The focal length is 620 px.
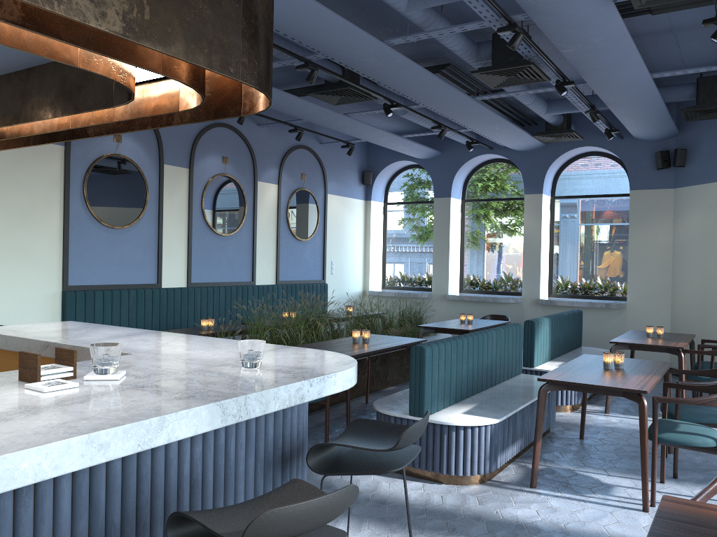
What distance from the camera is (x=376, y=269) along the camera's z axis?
11878 mm

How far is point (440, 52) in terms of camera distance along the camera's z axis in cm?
696

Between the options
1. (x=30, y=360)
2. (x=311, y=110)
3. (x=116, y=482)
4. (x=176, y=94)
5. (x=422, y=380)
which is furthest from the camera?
(x=311, y=110)

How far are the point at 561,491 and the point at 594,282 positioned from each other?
6.41 meters

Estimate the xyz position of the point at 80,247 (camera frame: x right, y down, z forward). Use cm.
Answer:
(-301, -22, 674)

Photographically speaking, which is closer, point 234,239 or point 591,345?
point 234,239

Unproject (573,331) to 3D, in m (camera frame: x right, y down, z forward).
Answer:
(2.75, 0.80, 7.93)

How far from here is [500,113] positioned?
9.74 m

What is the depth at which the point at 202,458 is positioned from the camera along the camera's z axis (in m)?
2.11

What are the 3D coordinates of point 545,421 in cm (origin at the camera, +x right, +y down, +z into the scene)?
(164, 134, 543)

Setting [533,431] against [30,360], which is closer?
[30,360]

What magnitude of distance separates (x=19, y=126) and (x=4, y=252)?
2.99m

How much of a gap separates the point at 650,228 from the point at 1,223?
8342 millimetres

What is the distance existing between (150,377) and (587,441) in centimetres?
437

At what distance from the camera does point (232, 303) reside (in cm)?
862

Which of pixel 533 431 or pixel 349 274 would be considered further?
pixel 349 274

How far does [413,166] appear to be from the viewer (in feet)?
38.4

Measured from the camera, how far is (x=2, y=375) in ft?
7.18

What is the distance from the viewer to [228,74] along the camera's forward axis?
2290mm

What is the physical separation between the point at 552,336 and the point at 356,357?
108 inches

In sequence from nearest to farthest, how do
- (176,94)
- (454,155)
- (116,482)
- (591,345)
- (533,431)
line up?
(116,482) < (176,94) < (533,431) < (591,345) < (454,155)

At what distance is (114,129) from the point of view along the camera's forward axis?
3416 millimetres

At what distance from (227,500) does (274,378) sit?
18.4 inches
